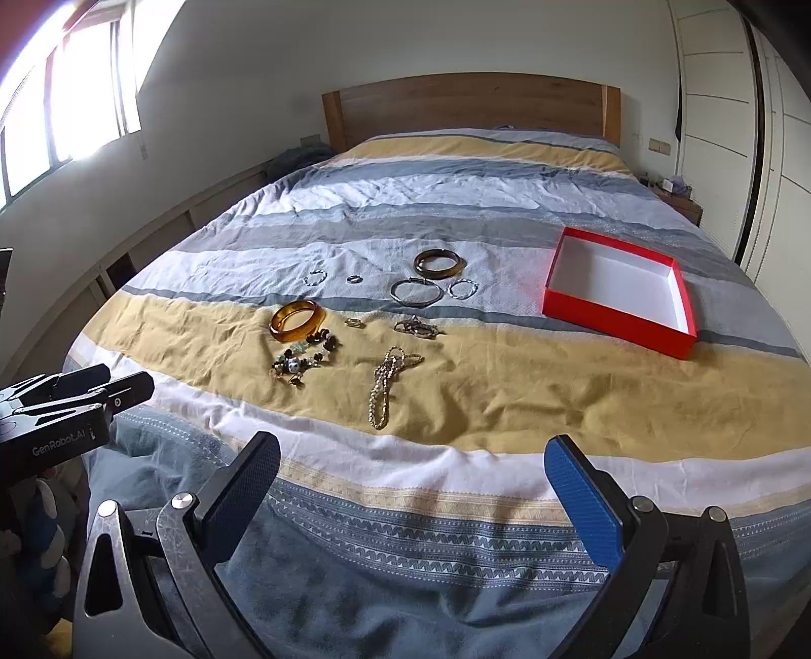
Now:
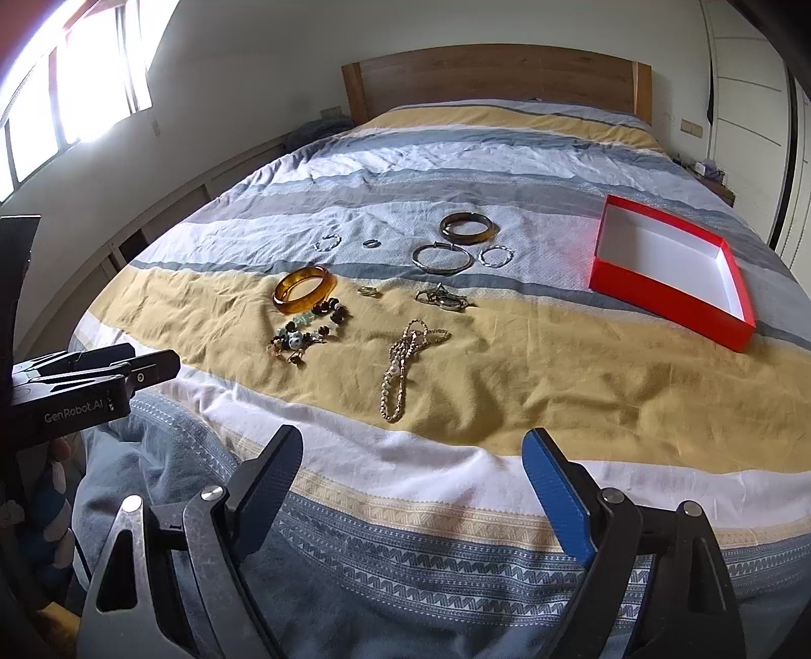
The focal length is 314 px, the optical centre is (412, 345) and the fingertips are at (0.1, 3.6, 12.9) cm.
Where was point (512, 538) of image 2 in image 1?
[477, 514]
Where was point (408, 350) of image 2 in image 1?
[389, 372]
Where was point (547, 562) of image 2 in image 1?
[506, 532]
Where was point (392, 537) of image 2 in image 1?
[384, 516]
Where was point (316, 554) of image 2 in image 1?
[323, 535]
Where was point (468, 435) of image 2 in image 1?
[440, 436]
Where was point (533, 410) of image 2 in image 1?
[492, 416]
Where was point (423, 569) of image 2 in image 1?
[409, 540]
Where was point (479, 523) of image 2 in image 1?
[450, 503]
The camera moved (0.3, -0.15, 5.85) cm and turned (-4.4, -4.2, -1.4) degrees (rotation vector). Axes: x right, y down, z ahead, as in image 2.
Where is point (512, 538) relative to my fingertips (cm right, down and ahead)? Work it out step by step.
Match in image 1: (477, 514)
Lens distortion: too large to triangulate
Depth ≈ 14.3 cm
Right of the camera ≈ 5.5 cm
Down from the camera ≈ 10.7 cm
Offset = (right, down, depth) − fingertips = (5.5, 10.7, 14.3) − (0.1, 3.6, 12.9) = (5.4, 7.1, 1.4) cm
Would closing now pinch that exact spot? no
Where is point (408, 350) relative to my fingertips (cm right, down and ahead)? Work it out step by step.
Match in image 1: (389, 372)
Lens distortion: small
With the camera's turn undone = (389, 372) rotated by (4.4, 4.2, 1.4) degrees = (412, 347)
Parallax in x = 412 − 408 = 4 px, too small to triangulate
Depth ≈ 25.8 cm
Right of the camera = (x − centre x) × depth / focal length = (408 − 412) × 25.8 / 314 = -0.3 cm
Down from the camera = (y − centre y) × depth / focal length = (350 − 345) × 25.8 / 314 = 0.4 cm
Offset = (right, down, depth) − fingertips = (-0.3, 0.4, 25.8) − (0.1, 3.6, 12.9) = (-0.4, -3.2, 12.9) cm
Would closing now pinch that exact spot? no
